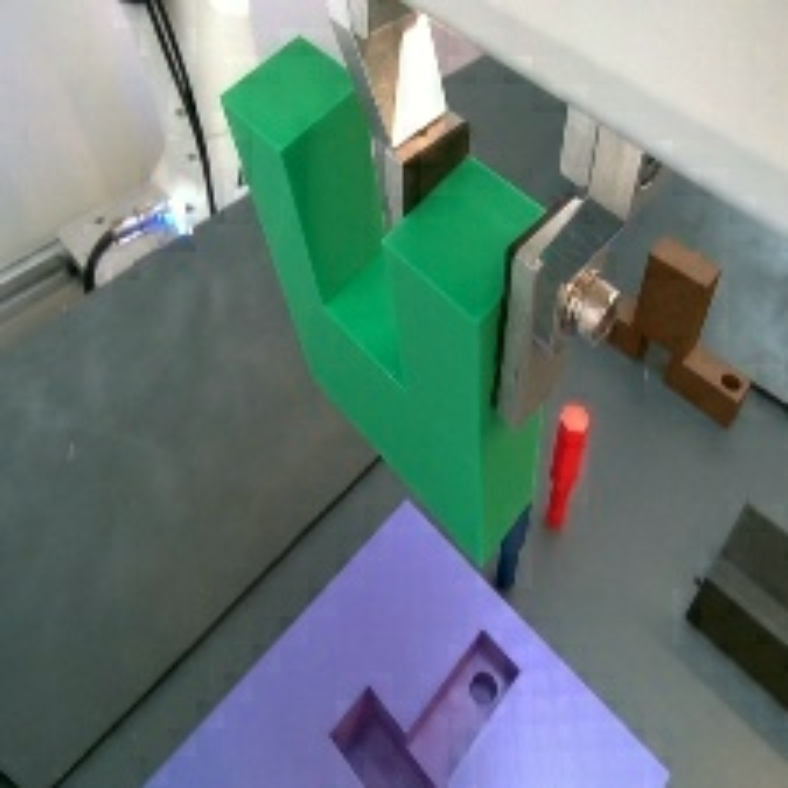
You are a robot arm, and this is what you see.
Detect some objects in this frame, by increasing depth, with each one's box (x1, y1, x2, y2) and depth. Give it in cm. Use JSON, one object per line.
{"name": "red peg", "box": [546, 403, 588, 529], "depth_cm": 41.2}
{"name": "brown plastic block", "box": [634, 238, 721, 357], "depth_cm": 51.9}
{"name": "brown plastic block", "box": [665, 347, 749, 427], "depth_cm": 54.3}
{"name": "brown plastic block", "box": [609, 298, 648, 361], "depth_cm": 58.9}

